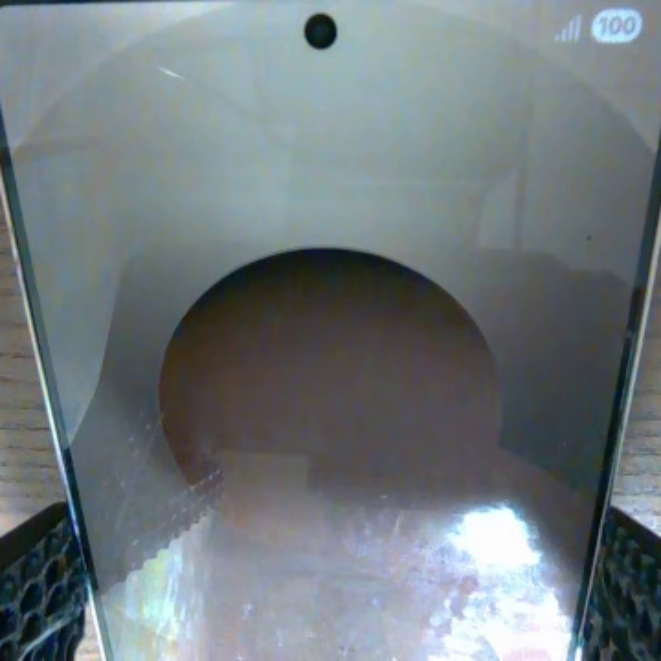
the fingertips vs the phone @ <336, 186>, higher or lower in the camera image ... lower
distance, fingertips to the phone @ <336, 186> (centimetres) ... 5.6
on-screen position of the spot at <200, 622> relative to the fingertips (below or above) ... below
